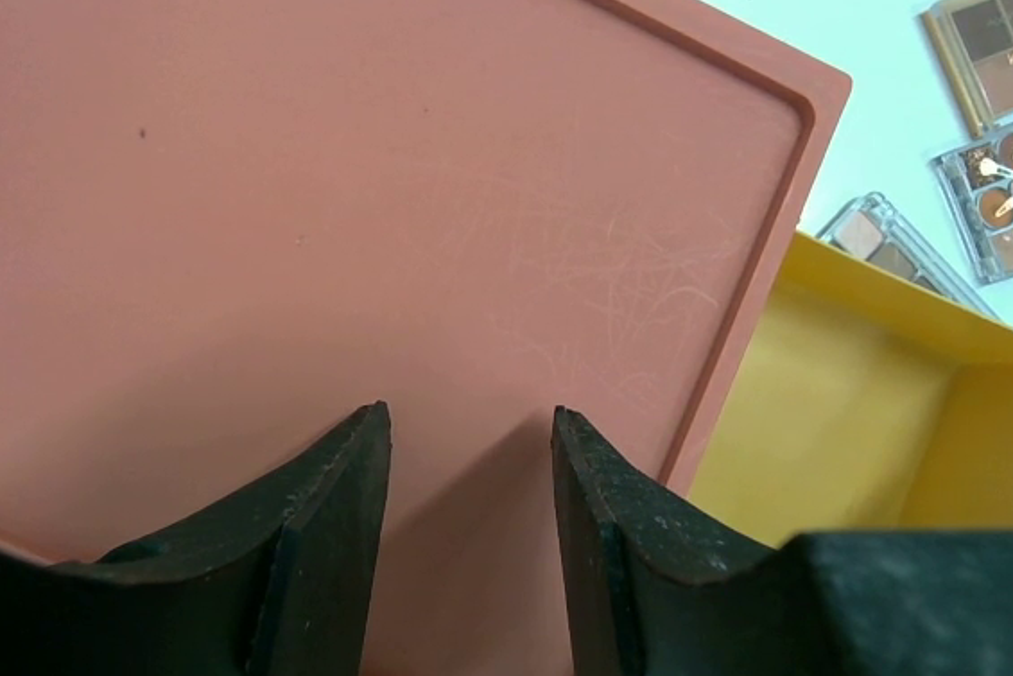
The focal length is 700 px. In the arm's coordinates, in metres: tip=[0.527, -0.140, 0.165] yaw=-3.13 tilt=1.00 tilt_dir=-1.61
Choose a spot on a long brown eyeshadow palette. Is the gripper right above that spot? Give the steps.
Long brown eyeshadow palette: pixel (1006, 182)
Going straight down, the gripper lands at: (469, 421)
Offset right in the image: about 0.258 m
Offset up in the image: about 0.109 m
Image right, in the arm's axes = (cos(yaw), sin(yaw)) = (cos(-3.13), sin(-3.13)) = (-1.000, -0.012)
Image up, in the arm's axes = (-sin(yaw), cos(yaw)) = (0.012, -1.000)
Move = offset right * image right + offset up * image up = 0.258 * (-1.000, -0.012) + 0.109 * (0.012, -1.000) = (-0.257, -0.112) m
Goal = tip + move = (0.527, -0.140) + (-0.257, -0.112) = (0.270, -0.252) m
Distance to move = sqrt((-0.257)^2 + (-0.112)^2) = 0.280 m
Lined up (within 0.02 m)? 0.280 >= 0.02, so no
